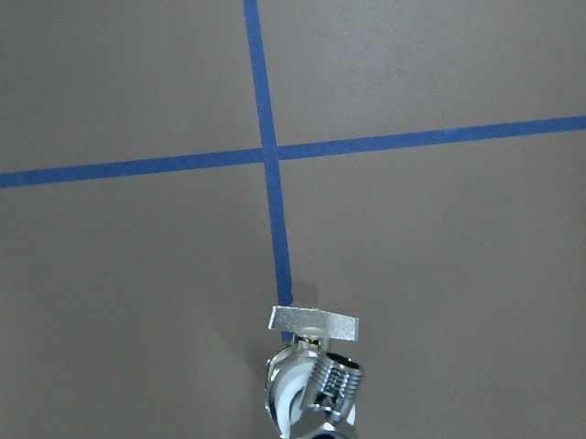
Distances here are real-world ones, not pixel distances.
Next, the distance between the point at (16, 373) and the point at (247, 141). 20.7 cm
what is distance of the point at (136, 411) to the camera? 26.2 cm
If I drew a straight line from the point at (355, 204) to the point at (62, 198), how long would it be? 19.4 cm
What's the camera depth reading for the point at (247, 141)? 28.8 cm
